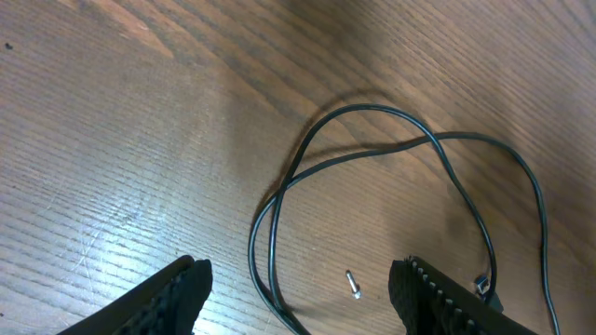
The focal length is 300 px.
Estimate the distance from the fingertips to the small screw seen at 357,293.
6.8 in
